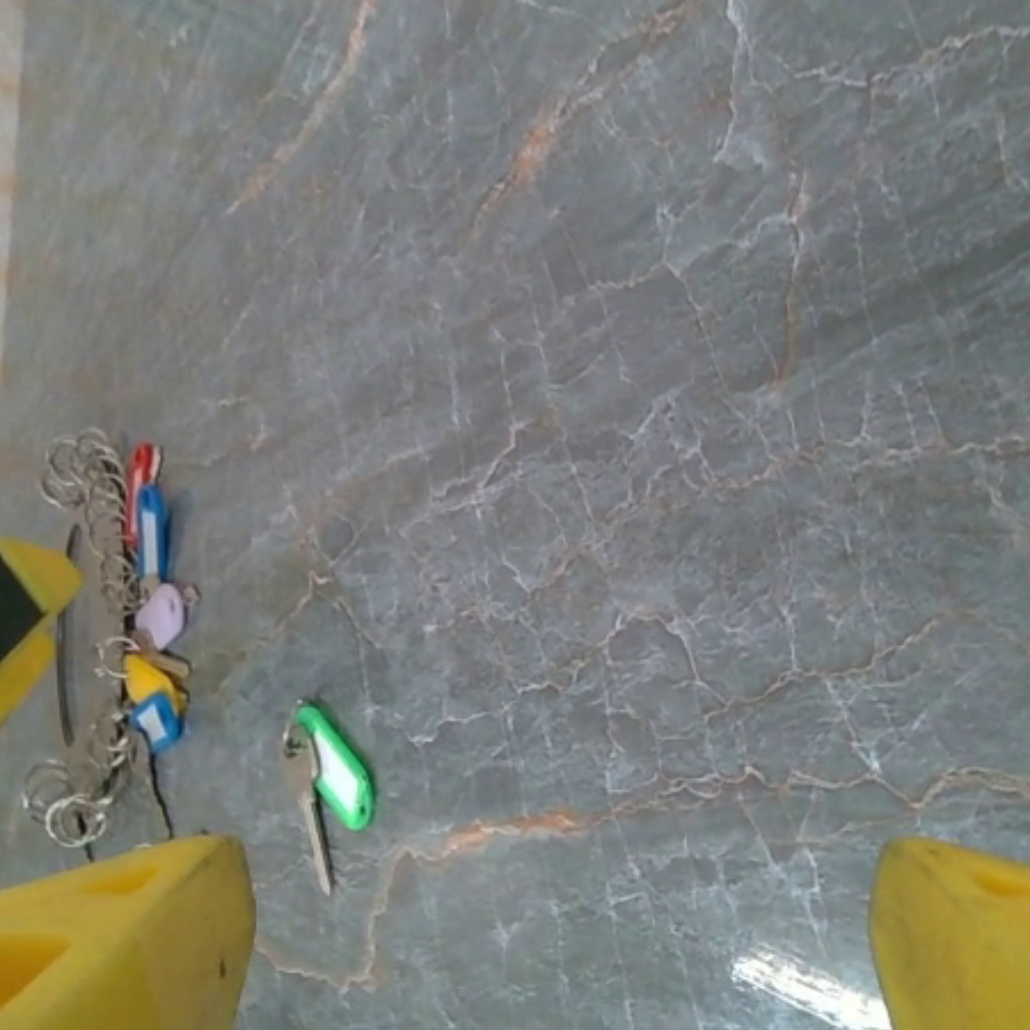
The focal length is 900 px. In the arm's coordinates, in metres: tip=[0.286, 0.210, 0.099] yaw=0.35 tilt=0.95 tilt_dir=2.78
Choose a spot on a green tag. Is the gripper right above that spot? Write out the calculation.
Green tag: at (344, 783)
Where the gripper would land: (925, 785)
Gap right in the image: about -0.179 m
Gap up in the image: about -0.020 m
Image right, in the arm's axes = (cos(yaw), sin(yaw)) = (cos(0.35), sin(0.35)) = (0.939, 0.343)
Image up, in the arm's axes = (-sin(yaw), cos(yaw)) = (-0.343, 0.939)
Move = gap right * image right + gap up * image up = -0.179 * (0.939, 0.343) + (-0.020) * (-0.343, 0.939) = (-0.161, -0.080) m
Goal = tip + move = (0.286, 0.210) + (-0.161, -0.080) = (0.125, 0.130) m
Length of the move = sqrt((-0.161)^2 + (-0.080)^2) = 0.180 m
Lined up (within 0.02 m)? 0.180 >= 0.02, so no
